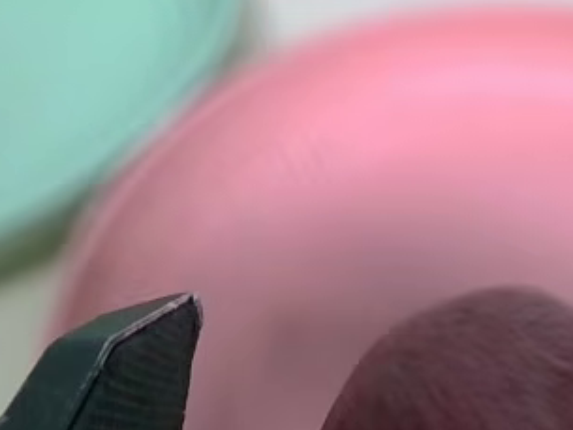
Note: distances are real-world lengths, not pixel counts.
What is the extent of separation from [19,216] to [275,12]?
109 millimetres

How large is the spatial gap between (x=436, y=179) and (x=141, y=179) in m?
0.066

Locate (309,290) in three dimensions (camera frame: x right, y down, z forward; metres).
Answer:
(0.005, 0.015, 0.148)

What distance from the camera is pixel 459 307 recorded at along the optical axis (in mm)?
97

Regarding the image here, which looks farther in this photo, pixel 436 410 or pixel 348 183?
pixel 348 183

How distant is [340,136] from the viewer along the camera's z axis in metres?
0.179

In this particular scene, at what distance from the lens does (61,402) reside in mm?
70

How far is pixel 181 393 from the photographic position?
0.091 metres

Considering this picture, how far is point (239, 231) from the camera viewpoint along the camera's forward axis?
0.514 feet

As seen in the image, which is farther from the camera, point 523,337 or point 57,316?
point 57,316

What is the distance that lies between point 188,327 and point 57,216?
7.1 centimetres

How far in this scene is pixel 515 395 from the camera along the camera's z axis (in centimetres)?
8.1

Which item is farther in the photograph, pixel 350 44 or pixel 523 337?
pixel 350 44

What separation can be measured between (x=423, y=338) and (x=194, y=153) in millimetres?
87

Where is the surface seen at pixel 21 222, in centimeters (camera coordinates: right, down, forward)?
(-5.1, 0.2, 15.3)

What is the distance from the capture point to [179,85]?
7.06 inches

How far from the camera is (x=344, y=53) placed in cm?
19.0

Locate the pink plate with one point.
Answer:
[540,141]
